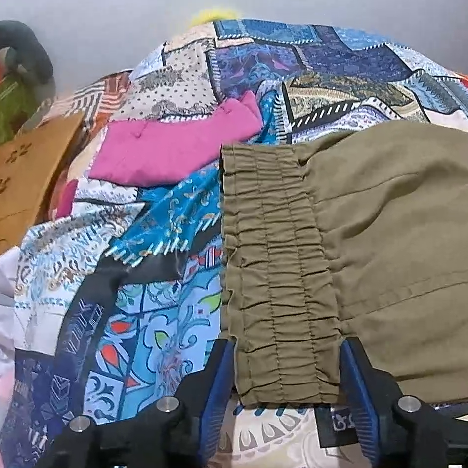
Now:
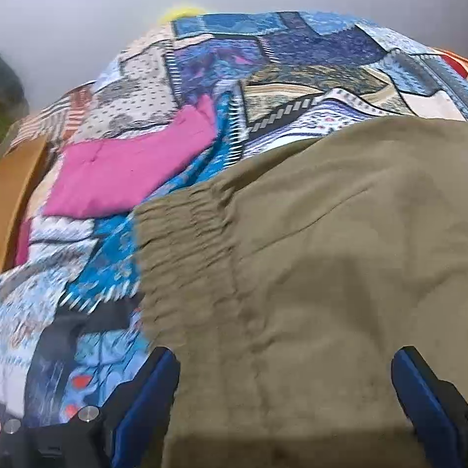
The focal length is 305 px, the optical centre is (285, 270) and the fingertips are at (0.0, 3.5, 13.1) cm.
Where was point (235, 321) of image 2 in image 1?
[314, 246]
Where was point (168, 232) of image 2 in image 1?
[255, 169]
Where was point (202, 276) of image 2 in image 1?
[285, 208]
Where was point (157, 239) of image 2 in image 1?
[245, 172]
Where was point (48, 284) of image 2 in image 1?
[92, 237]
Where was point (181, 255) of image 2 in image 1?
[266, 189]
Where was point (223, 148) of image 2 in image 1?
[269, 137]
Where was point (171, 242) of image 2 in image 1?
[258, 177]
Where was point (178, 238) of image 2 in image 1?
[264, 175]
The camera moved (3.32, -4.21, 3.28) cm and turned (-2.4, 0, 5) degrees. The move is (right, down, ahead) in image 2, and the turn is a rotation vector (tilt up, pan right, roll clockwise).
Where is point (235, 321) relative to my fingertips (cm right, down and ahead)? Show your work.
Same point in image 1: (314, 246)
Lens distortion: small
With the camera's turn undone = (314, 246) rotated by (2.4, 0, -5) degrees = (311, 231)
Shift in y = 231 − 321 = -90 px
Pixels from centre = 231 − 270 = -39 px
Depth = (focal length × move down − pixels from centre × move ahead) ÷ shift = (305 × (-4.21) − (-39) × 3.28) ÷ (-90) = (-1284.05 − (-127.92)) ÷ (-90) = -1156.13 ÷ (-90) = 12.8 cm
Right of the camera = (x − centre x) × depth ÷ focal length = (235 − 285) × 12.8 ÷ 305 = -2.1 cm
Down from the camera = (y − centre y) × depth ÷ focal length = (321 − 270) × 12.8 ÷ 305 = 2.1 cm
From the fingertips = (right, down, depth) − fingertips = (-2.1, 2.1, 12.8) − (0.0, 3.5, 13.1) = (-2.1, -1.4, -0.3) cm
Between the fingers? maybe
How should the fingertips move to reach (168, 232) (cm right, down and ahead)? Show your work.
Same point in image 1: (255, 169)
Lens distortion: small
With the camera's turn undone = (255, 169) rotated by (2.4, 0, -5) degrees = (245, 158)
Shift in x = 245 − 168 = 77 px
Pixels from centre = 245 − 285 = -40 px
Depth = (focal length × move right − pixels from centre × move ahead) ÷ shift = (305 × 3.32 − (-40) × 3.28) ÷ 77 = (1012.6 − (-131.2)) ÷ 77 = 1143.8 ÷ 77 = 14.9 cm
Right of the camera ≈ -6.0 cm
Down from the camera ≈ -2.0 cm
From the fingertips = (right, down, depth) − fingertips = (-6.0, -2.0, 14.9) − (0.0, 3.5, 13.1) = (-6.0, -5.5, 1.8) cm
Between the fingers? no
